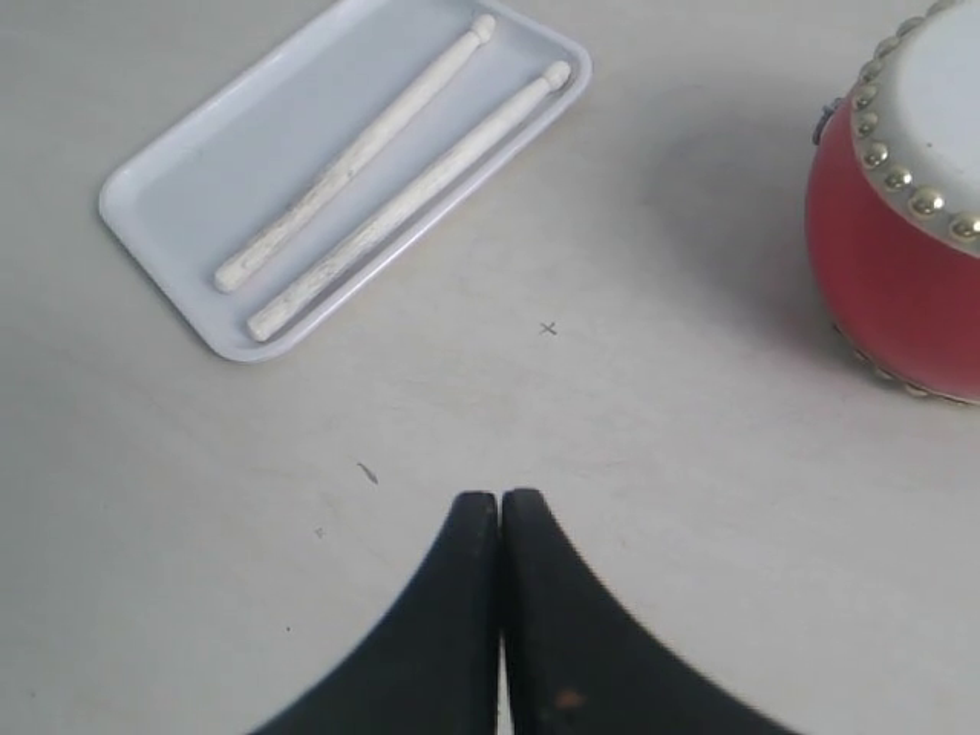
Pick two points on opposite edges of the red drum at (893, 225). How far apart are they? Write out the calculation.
Actual span: about 12.0 cm
Opposite edges: (893, 35), (893, 375)
Apparent span = 375 - 35 = 340 px
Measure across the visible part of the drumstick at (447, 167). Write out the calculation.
Actual span: about 22.8 cm
Opposite edges: (252, 334), (569, 65)
Apparent span = sqrt((569 - 252)^2 + (334 - 65)^2) = 416 px
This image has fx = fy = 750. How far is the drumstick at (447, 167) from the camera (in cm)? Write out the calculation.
Depth = focal length * actual span / apparent span = 750 * 22.8 / 416 = 41.1 cm
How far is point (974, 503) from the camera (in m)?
0.278
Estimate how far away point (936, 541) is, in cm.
27.4
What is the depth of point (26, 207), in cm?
49.0
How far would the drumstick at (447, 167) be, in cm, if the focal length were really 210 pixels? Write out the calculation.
Depth = focal length * actual span / apparent span = 210 * 22.8 / 416 = 11.5 cm
